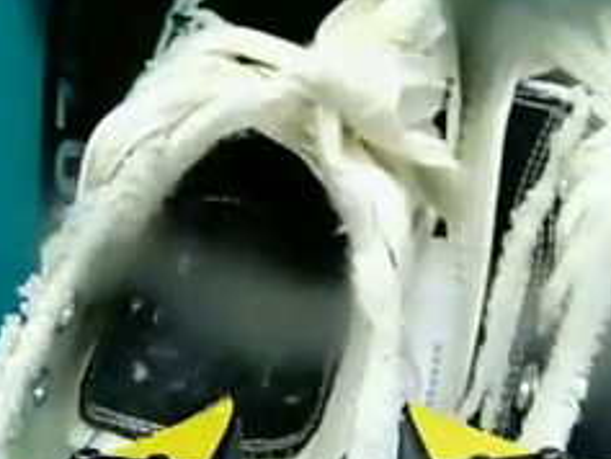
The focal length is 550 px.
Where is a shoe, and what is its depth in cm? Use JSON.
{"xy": [266, 181], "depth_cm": 13.5}
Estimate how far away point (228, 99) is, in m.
0.114
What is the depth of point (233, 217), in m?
0.132
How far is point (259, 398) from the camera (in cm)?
12.3
